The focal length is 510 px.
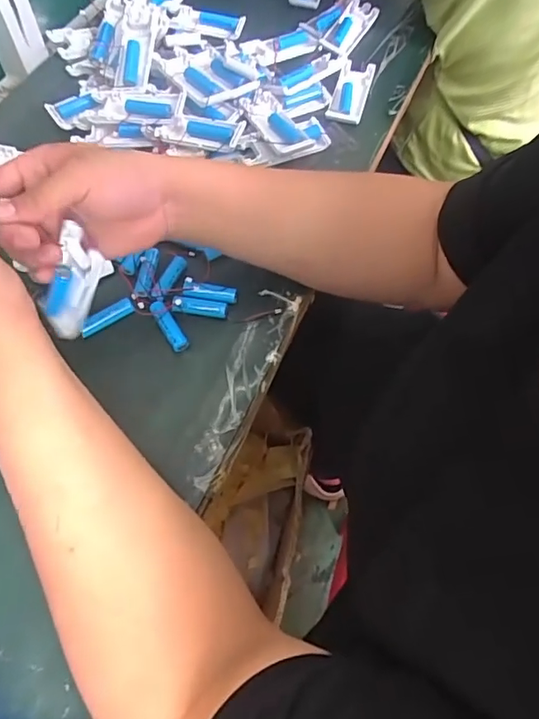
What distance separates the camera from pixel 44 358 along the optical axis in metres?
0.318

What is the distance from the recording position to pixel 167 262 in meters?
0.484

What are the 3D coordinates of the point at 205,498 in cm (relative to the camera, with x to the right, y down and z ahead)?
(-5.0, 10.5, 40.1)

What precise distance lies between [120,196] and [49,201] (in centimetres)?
4.6

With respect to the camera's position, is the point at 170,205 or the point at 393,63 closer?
the point at 170,205

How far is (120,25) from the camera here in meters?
0.558

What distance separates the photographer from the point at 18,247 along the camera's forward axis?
1.073 feet

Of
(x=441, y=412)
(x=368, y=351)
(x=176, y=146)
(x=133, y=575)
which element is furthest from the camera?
(x=368, y=351)

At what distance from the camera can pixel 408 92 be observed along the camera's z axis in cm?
59.1

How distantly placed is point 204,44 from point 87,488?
0.510 metres

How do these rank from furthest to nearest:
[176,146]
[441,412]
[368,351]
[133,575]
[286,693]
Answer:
[368,351], [176,146], [441,412], [133,575], [286,693]

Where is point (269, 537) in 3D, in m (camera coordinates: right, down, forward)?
(0.000, 0.281, 0.835)

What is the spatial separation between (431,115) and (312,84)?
0.746 ft

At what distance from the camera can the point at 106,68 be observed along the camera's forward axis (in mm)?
546

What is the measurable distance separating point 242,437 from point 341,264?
0.549 ft

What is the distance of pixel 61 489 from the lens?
0.297 metres

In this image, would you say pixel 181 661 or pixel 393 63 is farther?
pixel 393 63

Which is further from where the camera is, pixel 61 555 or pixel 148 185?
pixel 148 185

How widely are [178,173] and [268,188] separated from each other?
0.236ft

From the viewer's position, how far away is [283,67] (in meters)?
0.583

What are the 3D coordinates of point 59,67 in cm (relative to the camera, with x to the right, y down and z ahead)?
(-24.6, -34.1, 56.9)

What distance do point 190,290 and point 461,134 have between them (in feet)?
1.597

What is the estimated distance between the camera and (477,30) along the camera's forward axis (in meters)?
0.573
